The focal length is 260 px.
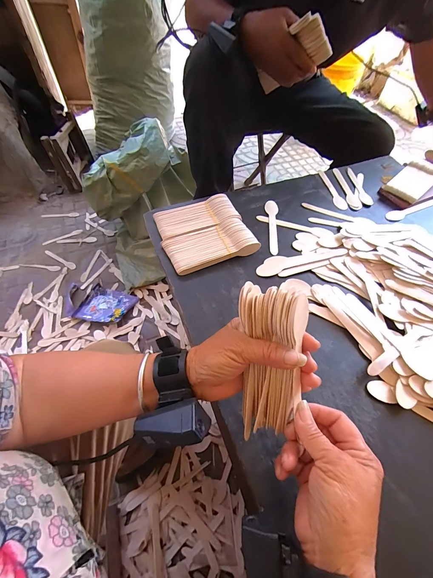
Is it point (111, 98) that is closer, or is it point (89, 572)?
point (89, 572)

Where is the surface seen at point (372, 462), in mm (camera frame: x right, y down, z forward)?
(139, 154, 234)

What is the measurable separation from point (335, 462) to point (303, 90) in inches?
39.78

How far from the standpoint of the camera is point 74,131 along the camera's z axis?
1.339 metres

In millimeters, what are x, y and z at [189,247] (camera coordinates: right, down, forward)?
(-51, -79, 495)

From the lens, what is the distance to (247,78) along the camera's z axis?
23.10 inches

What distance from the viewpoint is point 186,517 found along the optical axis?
2.088ft

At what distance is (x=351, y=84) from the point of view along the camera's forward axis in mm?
1668

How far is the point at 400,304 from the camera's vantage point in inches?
17.42

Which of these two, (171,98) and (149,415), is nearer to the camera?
(149,415)

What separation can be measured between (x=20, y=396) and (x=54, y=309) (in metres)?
0.790

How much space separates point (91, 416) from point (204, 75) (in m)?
0.666

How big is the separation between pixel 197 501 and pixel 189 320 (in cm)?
52.3

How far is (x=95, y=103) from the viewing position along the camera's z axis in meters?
1.465

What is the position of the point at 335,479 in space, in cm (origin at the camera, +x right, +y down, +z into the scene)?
(9.7, 15.5, 21.4)

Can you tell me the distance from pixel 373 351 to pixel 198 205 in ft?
1.363

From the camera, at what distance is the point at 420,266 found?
0.476m

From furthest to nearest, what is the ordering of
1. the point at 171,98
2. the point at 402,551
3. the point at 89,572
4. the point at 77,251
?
the point at 171,98 → the point at 77,251 → the point at 402,551 → the point at 89,572

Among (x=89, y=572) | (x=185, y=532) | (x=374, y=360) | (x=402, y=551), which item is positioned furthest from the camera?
(x=185, y=532)

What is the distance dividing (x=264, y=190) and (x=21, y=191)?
1.368m

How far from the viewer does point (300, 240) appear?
0.533 meters

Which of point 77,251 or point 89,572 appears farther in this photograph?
point 77,251

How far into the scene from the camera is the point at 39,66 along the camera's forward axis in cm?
161.1
